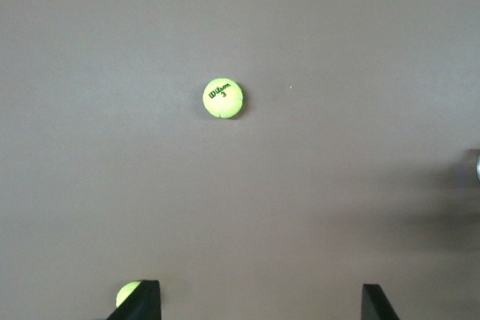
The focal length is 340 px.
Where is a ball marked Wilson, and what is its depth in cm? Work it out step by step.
Location: (223, 98)
Edges: (202, 98), (243, 98)
Apparent size = 243 - 202 = 41 px
Physical size ≈ 6.9 cm
Distance from the camera = focal length · physical size / apparent size = 340 · 6.9 / 41 = 57.2 cm
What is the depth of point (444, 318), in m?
0.701
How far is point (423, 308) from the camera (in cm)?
69.7
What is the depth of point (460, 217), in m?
0.673
